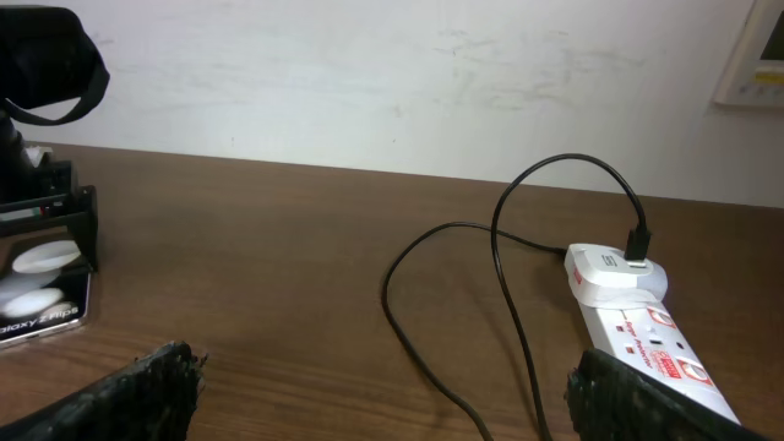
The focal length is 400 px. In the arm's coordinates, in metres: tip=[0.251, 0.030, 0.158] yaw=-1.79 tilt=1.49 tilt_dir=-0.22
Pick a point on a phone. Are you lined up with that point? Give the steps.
Phone: at (44, 270)
Spot straight below the gripper: below the picture
Error right in the picture ≈ -0.330 m
Error up in the picture ≈ 0.240 m
Picture right, in the arm's axes = (cos(yaw), sin(yaw)) = (cos(-1.79), sin(-1.79)) = (-0.217, -0.976)
Picture up, in the arm's axes = (-sin(yaw), cos(yaw)) = (0.976, -0.217)
Move = error right × picture right + error up × picture up = -0.330 × (-0.217, -0.976) + 0.240 × (0.976, -0.217) = (0.306, 0.270) m
New position = tip + move = (0.251, 0.030) + (0.306, 0.270) = (0.557, 0.300) m
Length of the move = √(0.306² + 0.270²) = 0.408 m
Lined up (within 0.02 m)? 0.408 ≥ 0.02, so no
